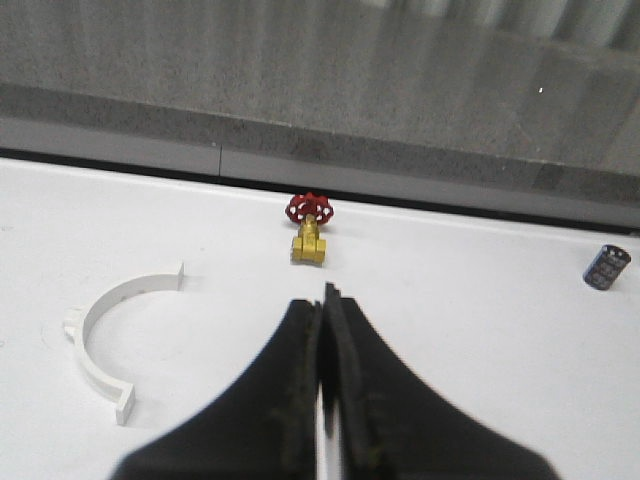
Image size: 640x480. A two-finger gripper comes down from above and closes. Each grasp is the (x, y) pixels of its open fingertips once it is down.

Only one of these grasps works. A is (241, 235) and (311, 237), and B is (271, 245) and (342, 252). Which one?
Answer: B

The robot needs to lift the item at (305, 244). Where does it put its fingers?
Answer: [[288, 231], [328, 234]]

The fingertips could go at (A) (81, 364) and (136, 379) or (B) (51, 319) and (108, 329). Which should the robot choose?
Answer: B

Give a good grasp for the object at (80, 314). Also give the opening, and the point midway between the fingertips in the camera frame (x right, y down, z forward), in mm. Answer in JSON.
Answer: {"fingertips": [[51, 321], [106, 329]], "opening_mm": 43, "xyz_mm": [-193, 86, 394]}

